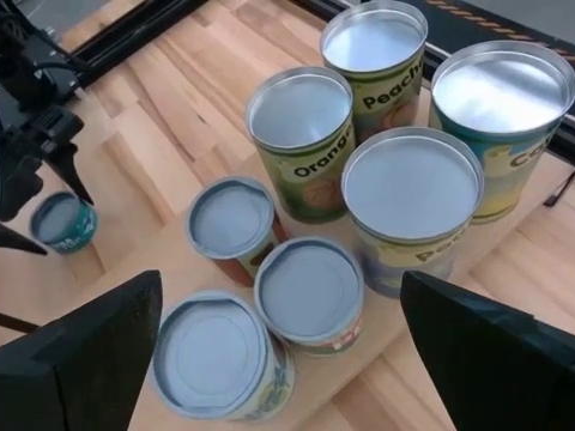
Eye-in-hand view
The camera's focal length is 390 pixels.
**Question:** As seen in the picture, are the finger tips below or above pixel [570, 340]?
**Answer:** above

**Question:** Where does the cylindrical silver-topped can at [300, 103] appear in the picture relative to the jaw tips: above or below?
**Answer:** above

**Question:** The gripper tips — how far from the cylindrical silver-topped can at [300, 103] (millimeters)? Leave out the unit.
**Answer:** 169

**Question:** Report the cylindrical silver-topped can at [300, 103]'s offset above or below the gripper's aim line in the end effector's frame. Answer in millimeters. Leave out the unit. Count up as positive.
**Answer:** 37

